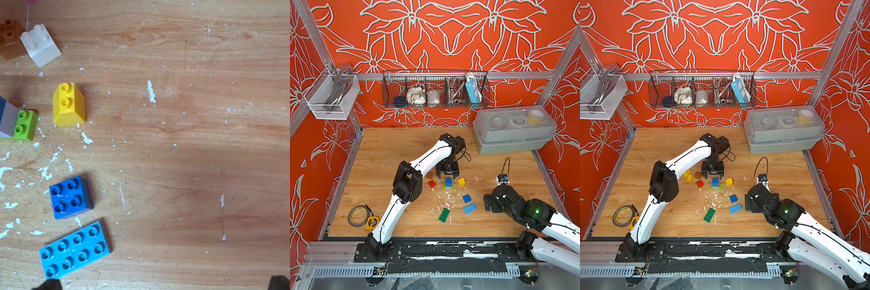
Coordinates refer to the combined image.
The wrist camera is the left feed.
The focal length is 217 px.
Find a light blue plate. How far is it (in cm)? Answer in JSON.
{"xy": [75, 250], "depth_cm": 21.1}
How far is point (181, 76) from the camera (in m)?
0.258
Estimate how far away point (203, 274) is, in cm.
21.0
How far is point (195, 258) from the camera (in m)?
0.213
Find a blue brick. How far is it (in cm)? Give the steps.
Pixel: (71, 197)
Edges: (64, 181), (76, 214)
Apparent size = sqrt((76 - 64)^2 + (214 - 181)^2) = 35 px
Actual size: about 3.3 cm
Depth = focal length * actual size / apparent size = 217 * 3.3 / 35 = 20.5 cm
